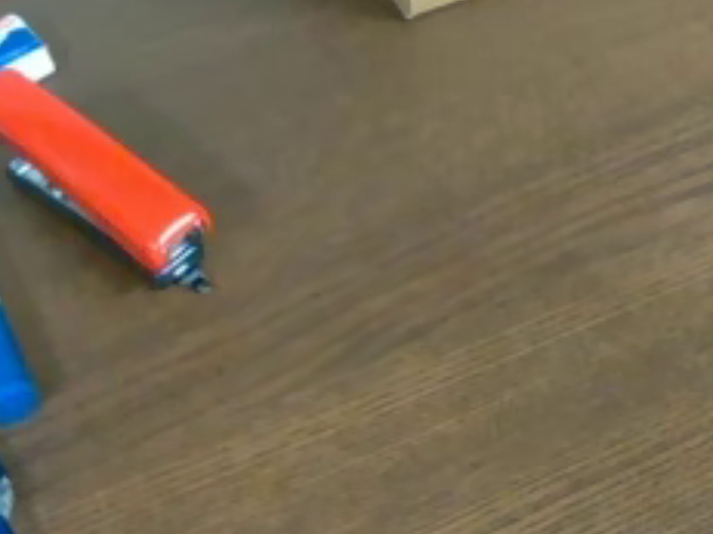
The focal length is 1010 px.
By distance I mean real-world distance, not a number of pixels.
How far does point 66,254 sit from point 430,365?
0.132 metres

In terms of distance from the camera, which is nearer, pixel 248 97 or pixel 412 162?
pixel 412 162

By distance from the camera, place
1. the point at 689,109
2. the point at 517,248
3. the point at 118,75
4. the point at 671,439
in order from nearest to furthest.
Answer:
the point at 671,439
the point at 517,248
the point at 689,109
the point at 118,75

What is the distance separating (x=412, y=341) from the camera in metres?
0.295

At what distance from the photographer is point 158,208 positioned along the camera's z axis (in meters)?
0.305

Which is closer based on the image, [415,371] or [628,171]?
[415,371]

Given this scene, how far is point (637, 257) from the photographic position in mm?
301

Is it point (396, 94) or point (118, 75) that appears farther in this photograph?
point (118, 75)

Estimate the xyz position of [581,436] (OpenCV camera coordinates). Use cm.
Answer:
(5.9, 4.4, 26.5)

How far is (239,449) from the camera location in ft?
0.921

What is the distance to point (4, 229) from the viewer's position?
354 mm

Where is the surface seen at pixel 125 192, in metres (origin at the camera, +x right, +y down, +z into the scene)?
(-0.070, -0.023, 0.309)

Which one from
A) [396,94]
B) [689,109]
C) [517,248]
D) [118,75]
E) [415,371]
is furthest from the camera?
[118,75]

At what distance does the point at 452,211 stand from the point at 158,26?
0.570 feet

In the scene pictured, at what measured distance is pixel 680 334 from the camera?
28.1 centimetres

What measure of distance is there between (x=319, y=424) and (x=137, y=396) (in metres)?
0.056

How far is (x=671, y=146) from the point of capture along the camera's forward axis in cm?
33.1

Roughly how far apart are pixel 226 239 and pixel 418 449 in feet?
0.341

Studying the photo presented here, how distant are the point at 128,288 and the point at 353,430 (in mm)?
94

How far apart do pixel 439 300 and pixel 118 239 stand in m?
0.098

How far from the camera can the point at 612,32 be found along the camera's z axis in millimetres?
376

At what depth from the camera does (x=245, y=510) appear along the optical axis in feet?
0.878

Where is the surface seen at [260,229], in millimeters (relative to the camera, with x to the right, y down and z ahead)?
(-31, -13, 334)
